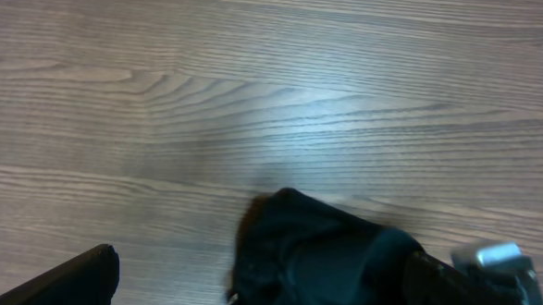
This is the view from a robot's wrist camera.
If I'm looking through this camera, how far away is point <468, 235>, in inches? 14.6
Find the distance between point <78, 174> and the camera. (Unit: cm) 34.1
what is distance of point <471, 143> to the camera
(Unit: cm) 36.7
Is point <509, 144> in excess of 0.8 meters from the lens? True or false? false
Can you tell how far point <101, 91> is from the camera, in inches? 13.4
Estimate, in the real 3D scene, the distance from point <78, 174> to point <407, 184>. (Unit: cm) 38.9
